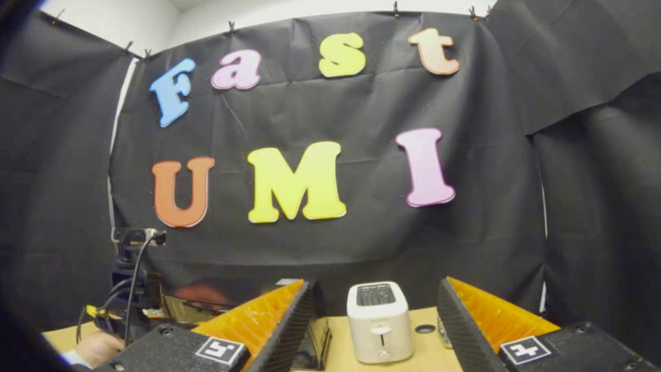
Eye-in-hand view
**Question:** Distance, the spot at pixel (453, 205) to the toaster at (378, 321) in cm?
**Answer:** The distance separating the spot at pixel (453, 205) and the toaster at (378, 321) is roughly 57.3 centimeters.

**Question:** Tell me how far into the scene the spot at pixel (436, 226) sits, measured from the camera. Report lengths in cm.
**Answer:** The estimated depth of the spot at pixel (436, 226) from the camera is 84.0 centimeters.

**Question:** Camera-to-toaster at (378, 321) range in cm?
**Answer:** Relative to the camera, the toaster at (378, 321) sits at a depth of 43.1 centimeters.

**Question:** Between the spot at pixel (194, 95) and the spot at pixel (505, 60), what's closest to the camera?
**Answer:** Depth-wise, of the spot at pixel (194, 95) and the spot at pixel (505, 60), the nearer is the spot at pixel (505, 60).

